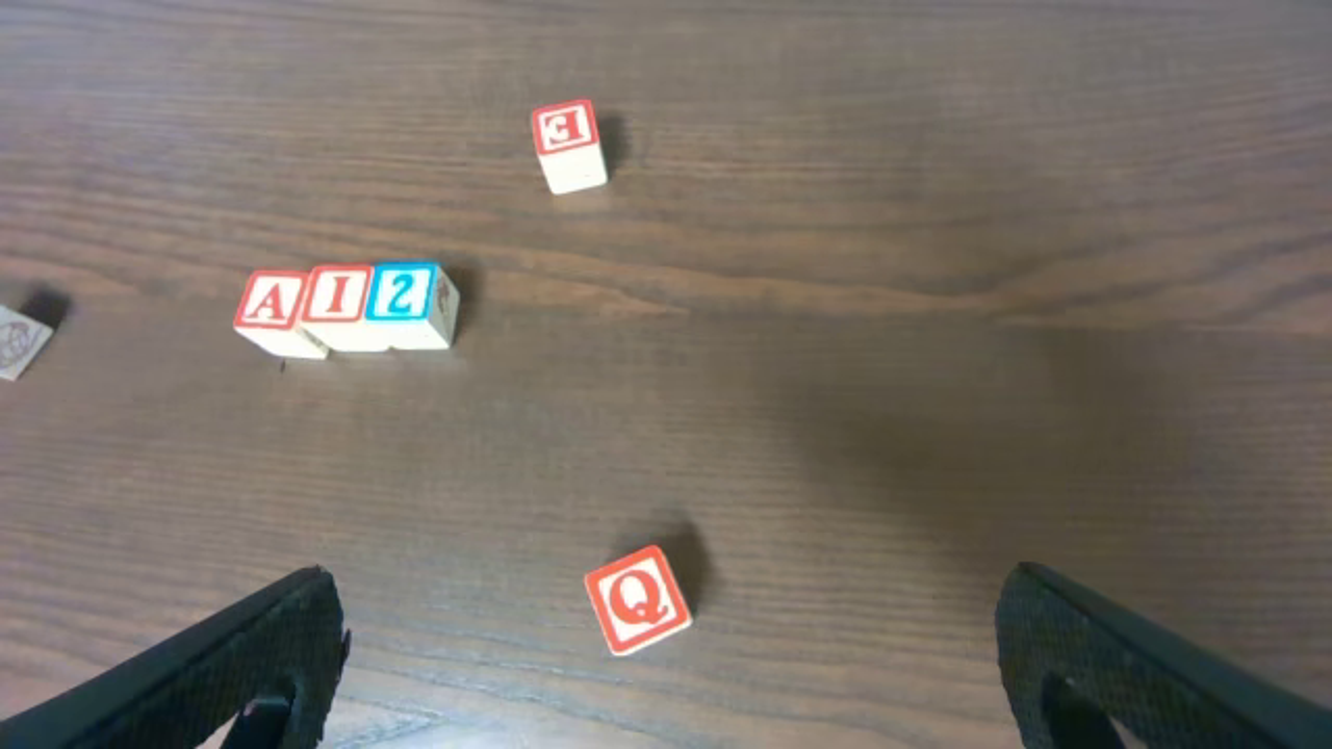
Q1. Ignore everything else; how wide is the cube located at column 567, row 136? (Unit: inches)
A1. 1.2 in

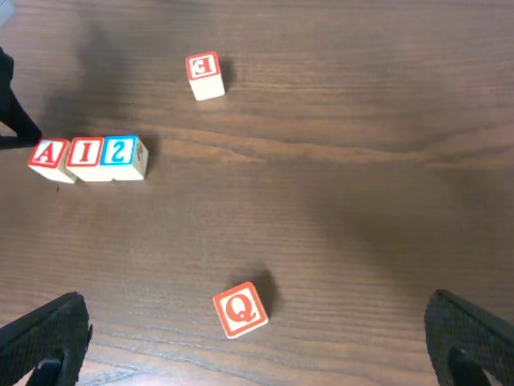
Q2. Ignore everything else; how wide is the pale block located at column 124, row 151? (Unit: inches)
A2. 1.5 in

